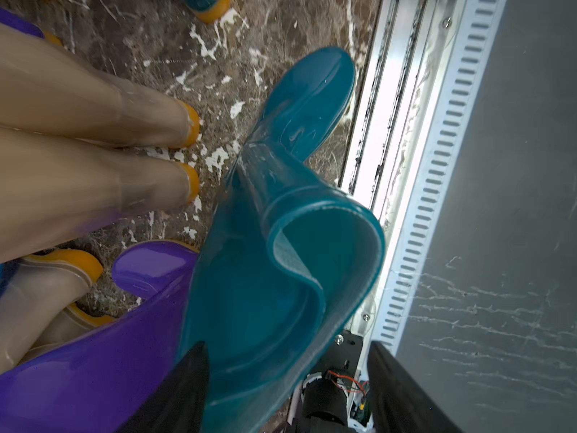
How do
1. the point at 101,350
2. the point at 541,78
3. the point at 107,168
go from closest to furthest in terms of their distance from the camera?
the point at 101,350 < the point at 107,168 < the point at 541,78

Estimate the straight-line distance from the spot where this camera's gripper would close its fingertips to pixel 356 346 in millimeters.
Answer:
289

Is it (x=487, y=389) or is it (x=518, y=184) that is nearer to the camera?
(x=518, y=184)

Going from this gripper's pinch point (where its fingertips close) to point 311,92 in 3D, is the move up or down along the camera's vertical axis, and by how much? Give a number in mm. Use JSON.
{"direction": "up", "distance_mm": 174}

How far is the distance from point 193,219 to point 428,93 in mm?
355

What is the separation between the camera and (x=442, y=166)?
30.3cm

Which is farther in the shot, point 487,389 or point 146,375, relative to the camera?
point 487,389

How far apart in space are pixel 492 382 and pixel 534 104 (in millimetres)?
340

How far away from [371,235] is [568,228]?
1.228 ft

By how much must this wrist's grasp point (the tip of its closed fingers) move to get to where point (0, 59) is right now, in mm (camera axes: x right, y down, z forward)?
(-172, -138, 47)

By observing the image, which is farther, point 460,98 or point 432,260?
point 432,260

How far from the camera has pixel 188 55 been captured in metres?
0.331

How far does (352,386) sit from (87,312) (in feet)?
1.535

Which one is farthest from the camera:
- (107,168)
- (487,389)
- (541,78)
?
(487,389)

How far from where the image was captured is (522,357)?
0.325 m

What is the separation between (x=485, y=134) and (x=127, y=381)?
409mm

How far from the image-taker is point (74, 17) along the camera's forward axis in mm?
349

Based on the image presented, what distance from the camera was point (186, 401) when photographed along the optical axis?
7.4cm

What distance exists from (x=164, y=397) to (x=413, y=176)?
32.5cm

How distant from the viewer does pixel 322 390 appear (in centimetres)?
34.6

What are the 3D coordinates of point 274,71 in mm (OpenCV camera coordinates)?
(-19, -179, 319)

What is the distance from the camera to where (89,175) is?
19.2 cm

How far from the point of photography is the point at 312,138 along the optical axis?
11.05 inches

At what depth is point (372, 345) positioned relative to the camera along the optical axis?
3.56 inches

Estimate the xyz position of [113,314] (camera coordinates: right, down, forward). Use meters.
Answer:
(-0.308, 0.161, 0.424)

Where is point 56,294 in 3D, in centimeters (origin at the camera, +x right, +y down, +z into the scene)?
(-32.4, 10.3, 33.5)

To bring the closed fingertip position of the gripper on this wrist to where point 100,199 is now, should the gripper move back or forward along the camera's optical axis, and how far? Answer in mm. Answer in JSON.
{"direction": "forward", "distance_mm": 105}
